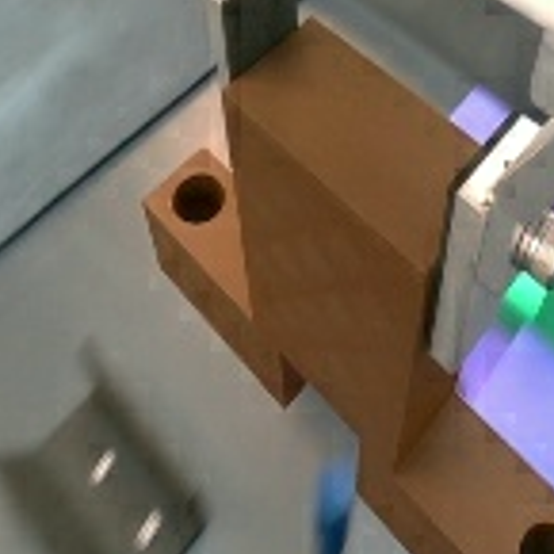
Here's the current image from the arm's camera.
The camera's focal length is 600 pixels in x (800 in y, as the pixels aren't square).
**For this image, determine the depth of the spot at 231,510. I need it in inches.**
16.1 inches

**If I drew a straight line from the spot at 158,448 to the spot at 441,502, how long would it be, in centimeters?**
30.4 centimeters

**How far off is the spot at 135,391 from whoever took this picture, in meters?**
0.455 meters

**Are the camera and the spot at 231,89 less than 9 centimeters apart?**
no

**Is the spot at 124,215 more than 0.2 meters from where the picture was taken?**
yes

